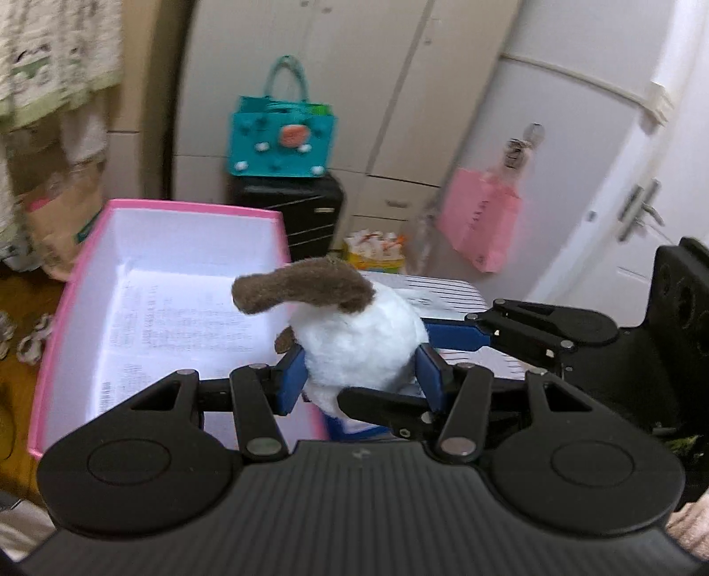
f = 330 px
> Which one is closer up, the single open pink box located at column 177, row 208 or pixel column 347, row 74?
single open pink box located at column 177, row 208
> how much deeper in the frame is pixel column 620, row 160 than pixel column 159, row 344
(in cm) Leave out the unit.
30.6
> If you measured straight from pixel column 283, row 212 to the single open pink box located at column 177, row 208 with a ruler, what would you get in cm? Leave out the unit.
63.9
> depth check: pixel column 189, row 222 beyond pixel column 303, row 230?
nope
